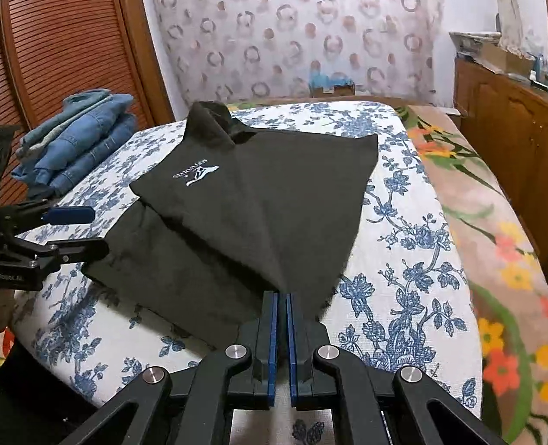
Operator: Tell me the distance between pixel column 267, row 250 and pixel column 324, row 66. In meters, please.
Robot: 2.1 m
Operator: Camera distance of pixel column 316, row 427? In meters, please.
Robot: 0.1 m
Operator: How big is the depth gap between pixel column 205, row 82 and pixel column 267, row 250? In meters, please.
Robot: 1.9 m
Operator: Is the distance from the camera to pixel column 162, row 15 greater than the distance to pixel column 87, row 106? Answer yes or no.
Robot: yes
Operator: Straight-line distance, pixel column 162, row 15 to pixel column 266, row 83? In meters, please.
Robot: 1.2 m
Operator: Does pixel column 324, row 66 fall at a range of less than 0.7 m from the camera? Answer yes or no.
Robot: no
